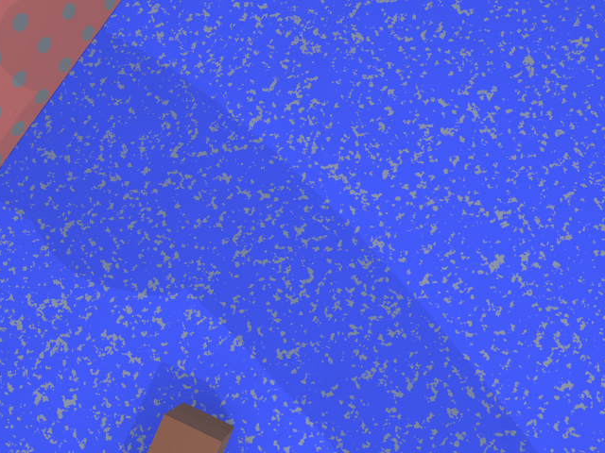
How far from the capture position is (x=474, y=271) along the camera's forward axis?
0.254 m

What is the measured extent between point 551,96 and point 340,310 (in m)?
0.147

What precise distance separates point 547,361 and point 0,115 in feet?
1.592

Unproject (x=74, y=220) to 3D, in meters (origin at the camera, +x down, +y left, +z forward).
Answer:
(-0.003, 0.116, 0.267)

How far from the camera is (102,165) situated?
0.888 ft

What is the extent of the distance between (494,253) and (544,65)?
0.098 meters

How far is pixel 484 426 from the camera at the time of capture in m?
0.242

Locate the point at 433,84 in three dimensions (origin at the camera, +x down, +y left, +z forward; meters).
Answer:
(-0.071, -0.065, 0.269)

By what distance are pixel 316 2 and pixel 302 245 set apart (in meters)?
0.129

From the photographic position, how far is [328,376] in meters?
0.249

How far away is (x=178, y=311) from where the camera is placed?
0.257 meters

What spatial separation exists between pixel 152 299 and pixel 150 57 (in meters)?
0.128

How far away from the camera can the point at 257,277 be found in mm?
258

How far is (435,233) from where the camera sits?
0.257 m

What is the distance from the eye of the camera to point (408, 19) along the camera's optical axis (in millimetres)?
276

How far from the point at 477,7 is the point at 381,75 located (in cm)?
6.1

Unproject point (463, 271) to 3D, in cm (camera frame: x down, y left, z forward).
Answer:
(2.1, -7.6, 25.4)

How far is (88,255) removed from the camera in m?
0.263
